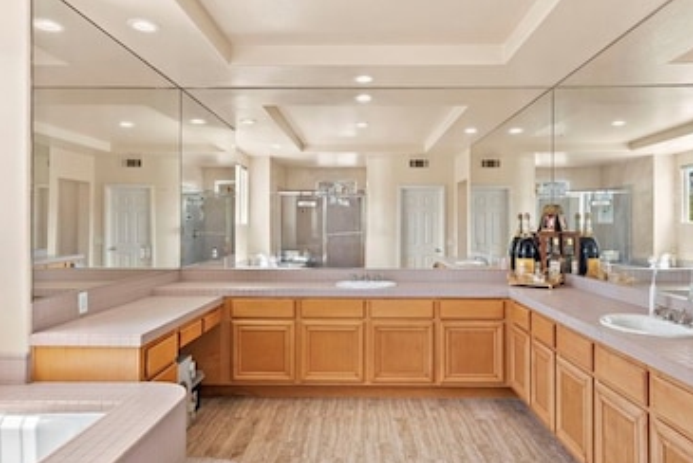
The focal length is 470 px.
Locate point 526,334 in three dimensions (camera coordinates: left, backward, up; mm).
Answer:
(-1212, -3171, -689)

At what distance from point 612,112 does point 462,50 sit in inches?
45.7

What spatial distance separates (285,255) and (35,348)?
2.70 metres

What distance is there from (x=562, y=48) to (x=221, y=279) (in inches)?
121

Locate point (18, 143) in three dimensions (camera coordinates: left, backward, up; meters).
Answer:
(1.50, -2.18, 0.41)

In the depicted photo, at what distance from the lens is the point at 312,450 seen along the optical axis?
2810 mm

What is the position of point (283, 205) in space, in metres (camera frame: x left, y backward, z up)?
(0.64, -4.95, 0.27)

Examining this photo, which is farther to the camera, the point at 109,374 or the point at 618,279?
the point at 618,279

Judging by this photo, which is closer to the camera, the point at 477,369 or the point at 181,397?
the point at 181,397

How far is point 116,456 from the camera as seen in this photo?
153 cm

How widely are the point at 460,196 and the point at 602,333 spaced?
106 inches

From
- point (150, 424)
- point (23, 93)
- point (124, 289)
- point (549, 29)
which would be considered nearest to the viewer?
point (150, 424)

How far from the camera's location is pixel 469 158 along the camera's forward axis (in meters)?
4.72

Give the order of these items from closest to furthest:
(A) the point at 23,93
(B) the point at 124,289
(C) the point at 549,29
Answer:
(A) the point at 23,93
(C) the point at 549,29
(B) the point at 124,289

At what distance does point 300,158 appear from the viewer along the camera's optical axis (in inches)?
204

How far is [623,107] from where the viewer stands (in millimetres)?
3220

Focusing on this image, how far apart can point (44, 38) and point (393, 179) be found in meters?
3.46

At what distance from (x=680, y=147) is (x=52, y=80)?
3404 millimetres

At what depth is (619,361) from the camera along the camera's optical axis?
6.72 ft

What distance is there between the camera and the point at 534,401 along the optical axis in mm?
3003

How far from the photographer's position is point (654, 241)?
2.74m

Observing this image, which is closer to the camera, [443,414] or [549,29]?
[549,29]

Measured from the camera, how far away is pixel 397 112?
4379 millimetres
